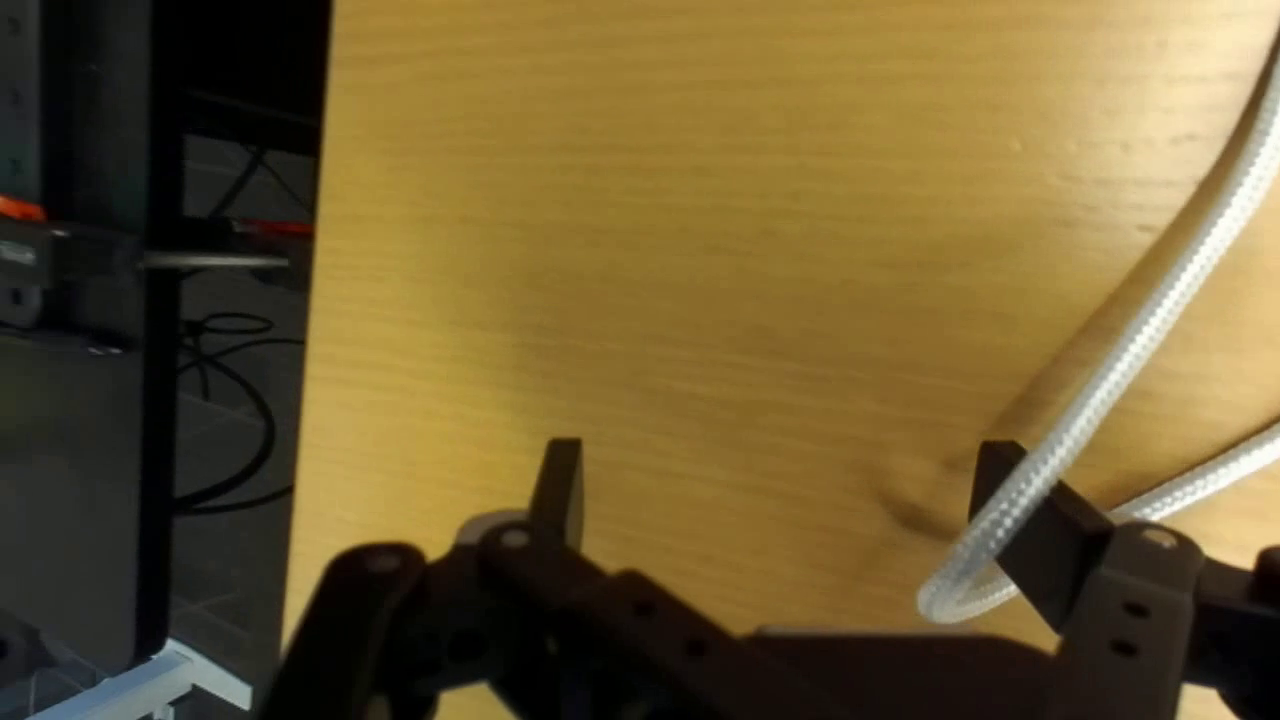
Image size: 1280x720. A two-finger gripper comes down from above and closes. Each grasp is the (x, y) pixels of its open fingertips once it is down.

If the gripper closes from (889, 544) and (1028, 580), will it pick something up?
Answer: Yes

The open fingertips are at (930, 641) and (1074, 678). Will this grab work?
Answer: No

